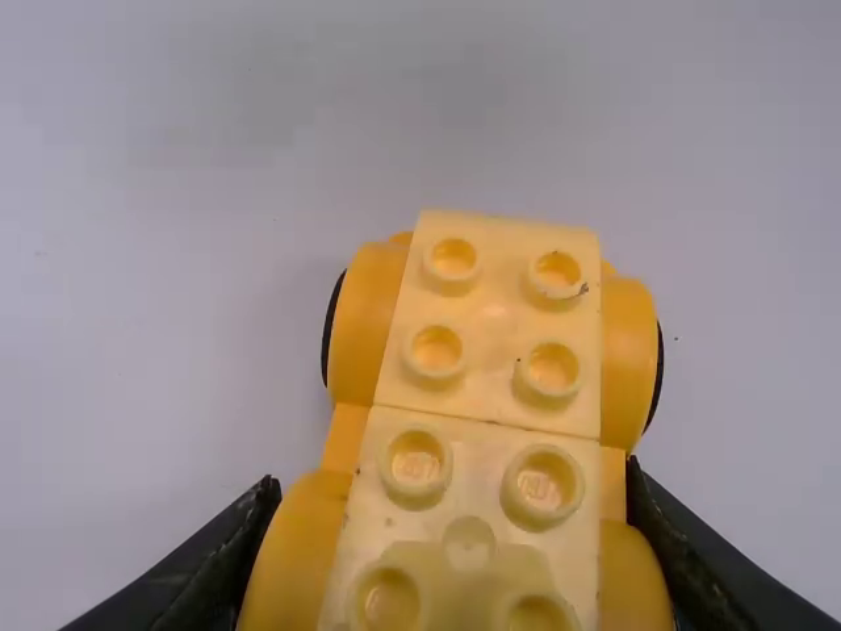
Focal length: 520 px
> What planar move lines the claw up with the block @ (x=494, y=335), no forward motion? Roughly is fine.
1 centimeter right and 4 centimeters up
